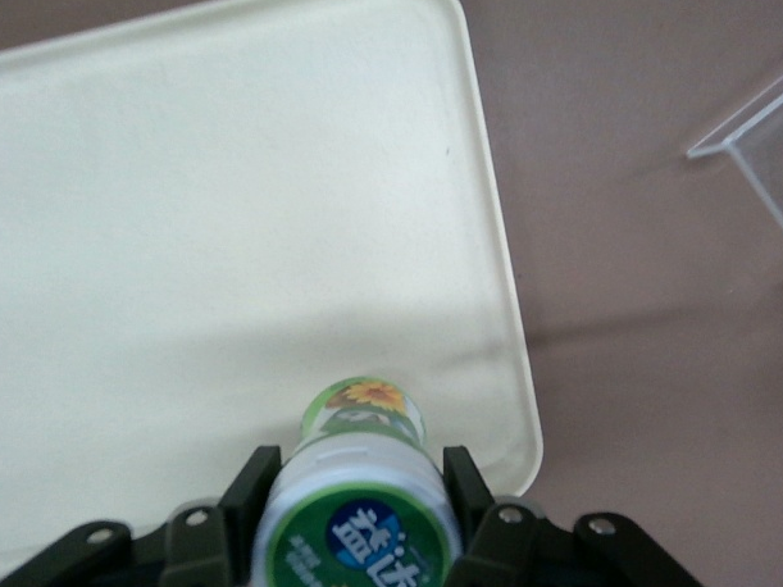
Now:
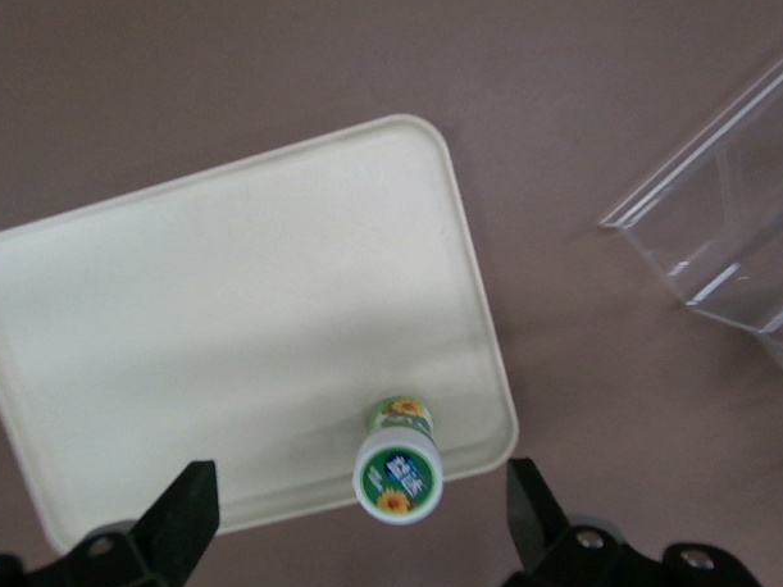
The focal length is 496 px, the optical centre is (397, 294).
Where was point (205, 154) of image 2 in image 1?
[102, 10]
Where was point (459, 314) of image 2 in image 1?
[466, 276]
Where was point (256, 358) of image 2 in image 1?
[163, 322]
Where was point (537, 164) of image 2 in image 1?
[599, 57]
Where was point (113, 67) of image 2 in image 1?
out of view
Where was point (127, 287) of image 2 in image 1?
out of view
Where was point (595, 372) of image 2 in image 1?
[660, 375]
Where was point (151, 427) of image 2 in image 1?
[5, 415]
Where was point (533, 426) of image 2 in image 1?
[564, 449]
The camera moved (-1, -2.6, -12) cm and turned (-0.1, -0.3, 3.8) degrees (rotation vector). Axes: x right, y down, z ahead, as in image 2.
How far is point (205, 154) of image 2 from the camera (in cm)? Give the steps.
Same point in image 1: (102, 10)
Lens distortion: small
Without the rotation = (102, 10) rotated by (0.1, 0.3, -3.8) degrees = (87, 30)
Shift in y = 30 - 154 = -124 px
Pixels from centre = 30 - 294 = -264 px
Depth = (focal length * move down - pixels from centre * move ahead) / shift = (496 * (-2.6) - (-264) * (-12)) / (-124) = (-1289.6 - 3168) / (-124) = -4457.6 / (-124) = 35.9 cm
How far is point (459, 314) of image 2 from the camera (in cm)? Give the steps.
Same point in image 1: (466, 276)
Lens distortion: small
Without the rotation = (466, 276) rotated by (0.1, 0.3, -3.8) degrees = (467, 270)
Shift in y = 270 - 314 = -44 px
Pixels from centre = 270 - 294 = -24 px
Depth = (focal length * move down - pixels from centre * move ahead) / shift = (496 * (-2.6) - (-24) * (-12)) / (-44) = (-1289.6 - 288) / (-44) = -1577.6 / (-44) = 35.9 cm
